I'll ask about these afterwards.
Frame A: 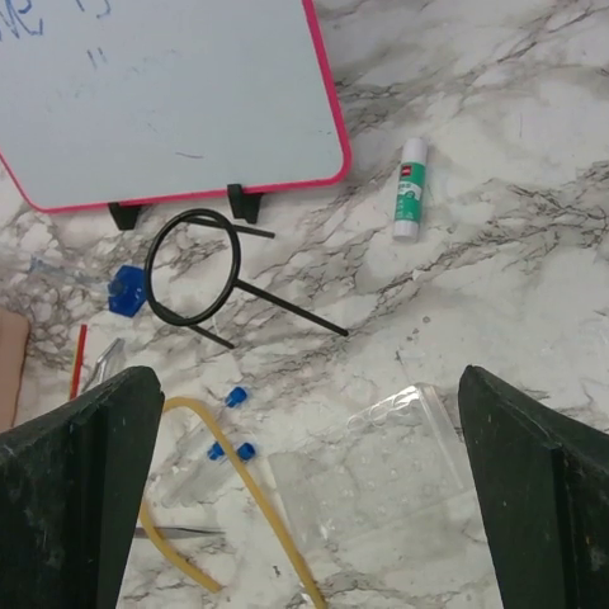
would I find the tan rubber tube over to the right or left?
left
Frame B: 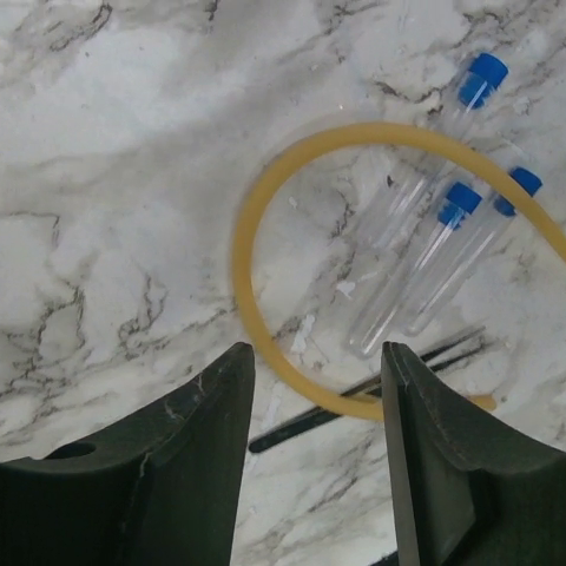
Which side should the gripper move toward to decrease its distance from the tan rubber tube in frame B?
right
